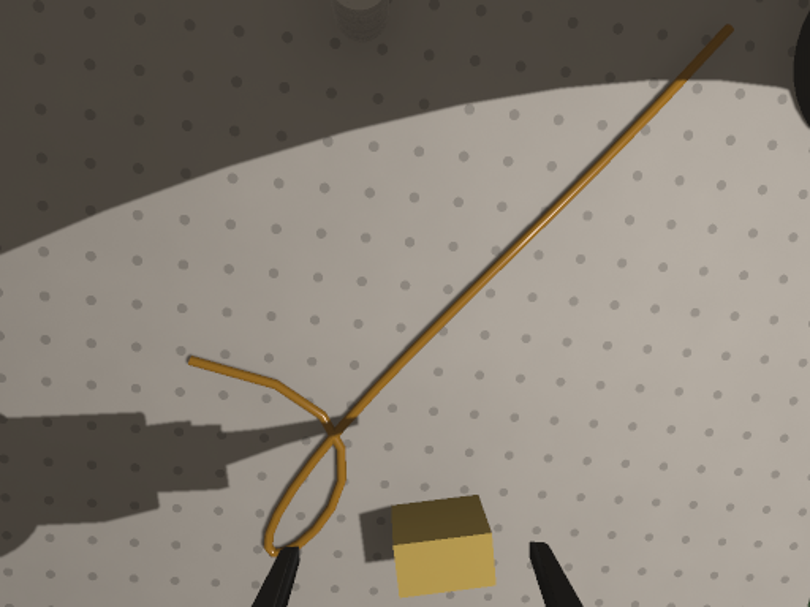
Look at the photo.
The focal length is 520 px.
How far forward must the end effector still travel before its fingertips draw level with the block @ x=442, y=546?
around 2.9 in
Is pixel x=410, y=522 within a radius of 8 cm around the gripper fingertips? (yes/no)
no
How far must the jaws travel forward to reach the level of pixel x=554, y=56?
around 4.7 in
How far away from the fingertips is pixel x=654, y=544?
around 7.5 in
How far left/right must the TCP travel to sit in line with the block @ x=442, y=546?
right 0.5 in
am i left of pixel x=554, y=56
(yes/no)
yes
